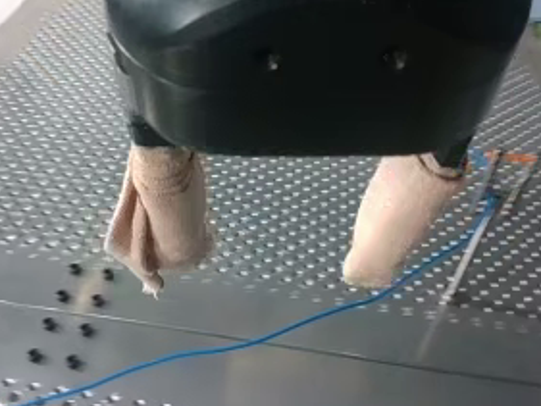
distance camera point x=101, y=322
48.0 centimetres
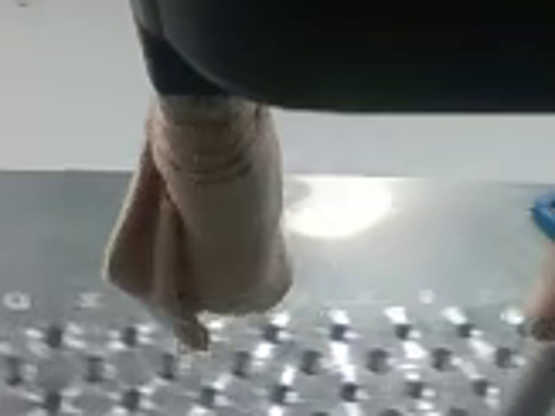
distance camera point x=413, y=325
31.0 centimetres
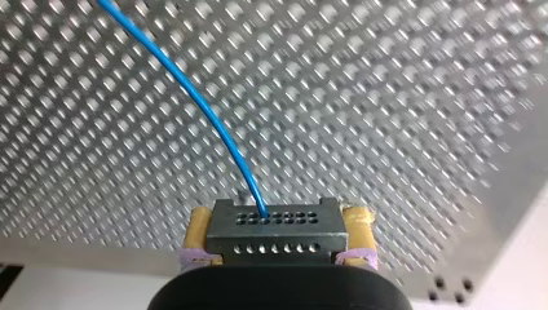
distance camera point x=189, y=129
32.0 centimetres
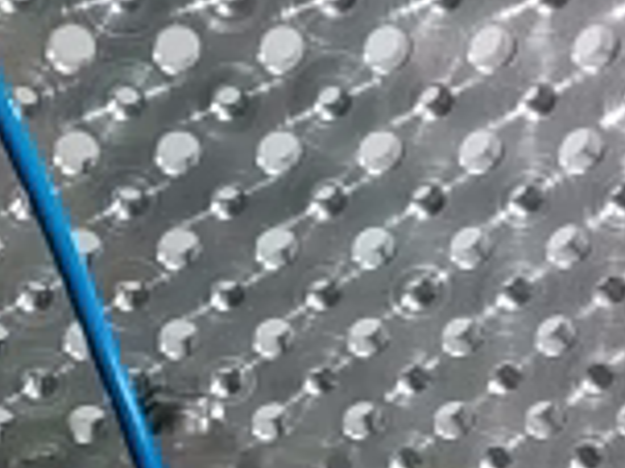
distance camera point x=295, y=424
26.8 centimetres
